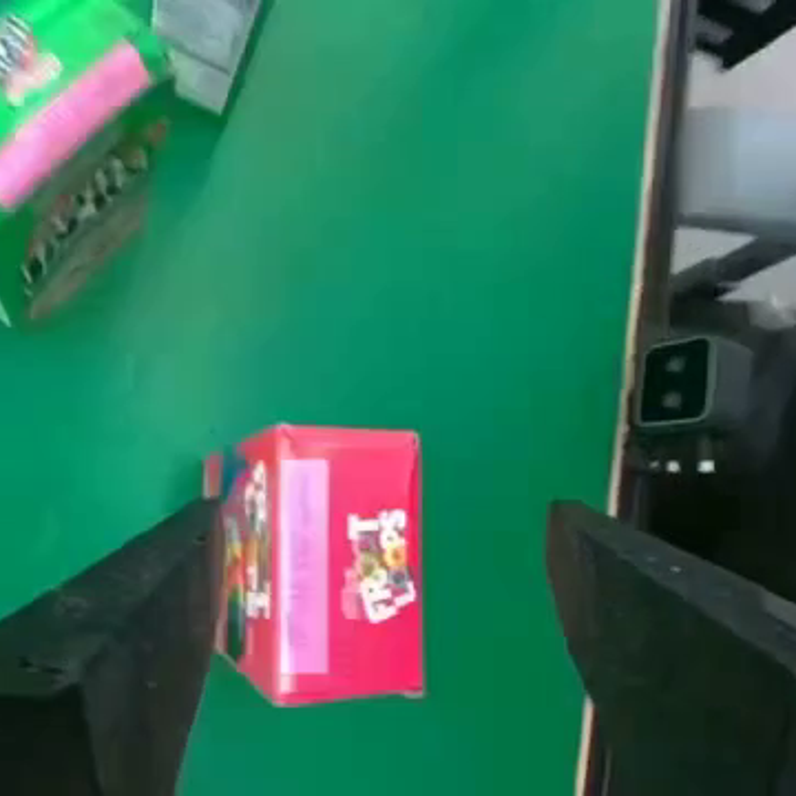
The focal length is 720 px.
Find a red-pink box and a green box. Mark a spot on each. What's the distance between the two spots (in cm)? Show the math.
Red-pink box: pixel (312, 485), depth ≈ 18.8 cm
Green box: pixel (14, 135), depth ≈ 17.3 cm
Difference across the image ≈ 11.3 cm
Depth difference = 18.8 - 17.3 = 1.5 cm
Total distance = sqrt(difference across the image^2 + depth difference^2) = sqrt(11.3^2 + 1.5^2) = 11.4 cm
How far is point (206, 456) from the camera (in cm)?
30.2
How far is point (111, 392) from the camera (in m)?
0.294
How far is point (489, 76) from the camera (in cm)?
38.2
